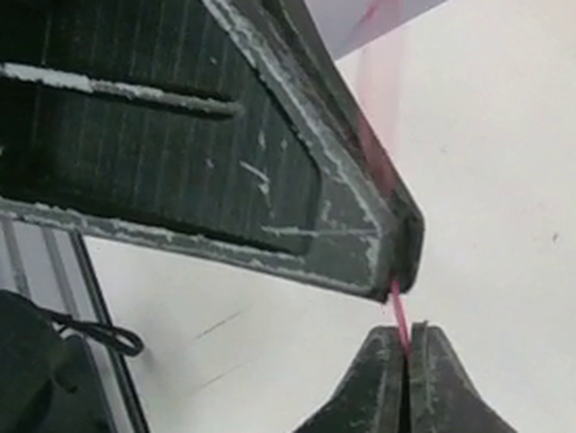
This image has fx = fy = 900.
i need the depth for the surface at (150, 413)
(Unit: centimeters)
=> 57.1
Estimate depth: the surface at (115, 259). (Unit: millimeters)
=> 689
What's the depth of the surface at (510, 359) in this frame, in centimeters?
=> 49.3
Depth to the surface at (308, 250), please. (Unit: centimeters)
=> 14.1
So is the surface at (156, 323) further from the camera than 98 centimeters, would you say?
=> no
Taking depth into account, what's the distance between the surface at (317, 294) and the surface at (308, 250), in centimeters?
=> 44.6
